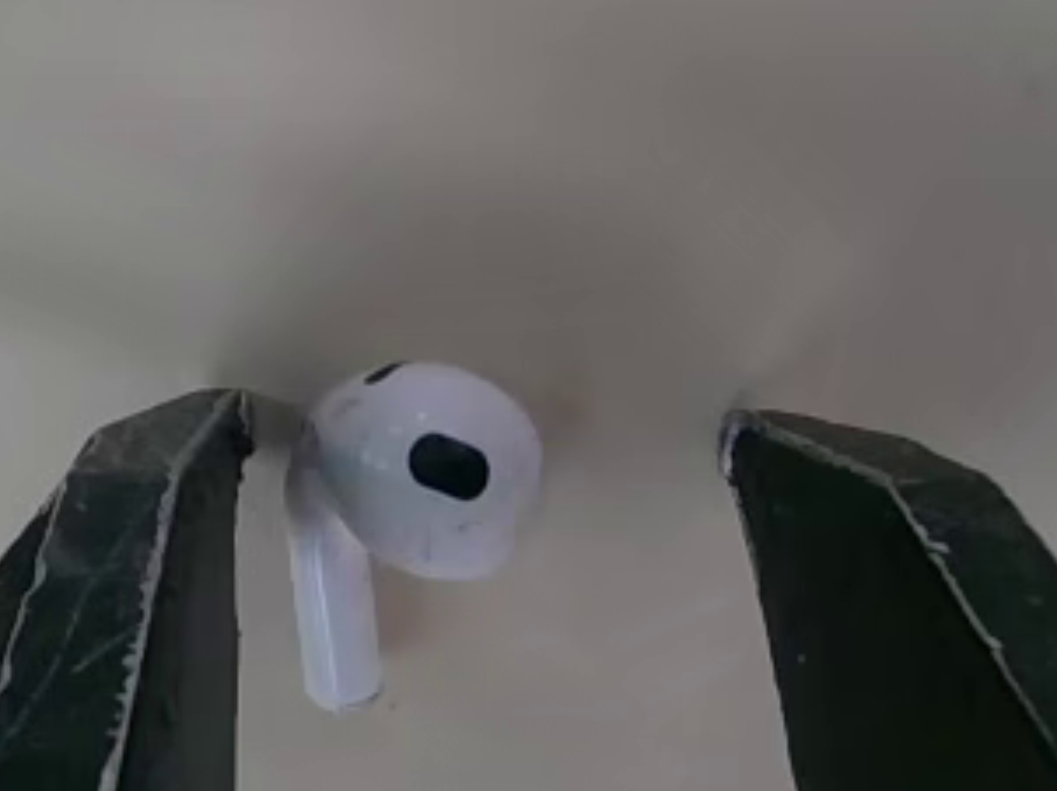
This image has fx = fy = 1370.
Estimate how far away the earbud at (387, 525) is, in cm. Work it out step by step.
Actual size ≈ 1.5 cm
Endpoints: (299, 442), (444, 579)
Size in the image = √((444 - 299)² + (579 - 442)²) = 199 px
Depth = focal length · actual size / size in the image = 1370 · 1.5 / 199 = 10.3 cm
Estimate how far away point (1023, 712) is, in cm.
6.5
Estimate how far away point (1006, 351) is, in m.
0.104
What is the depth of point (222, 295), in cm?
10.6
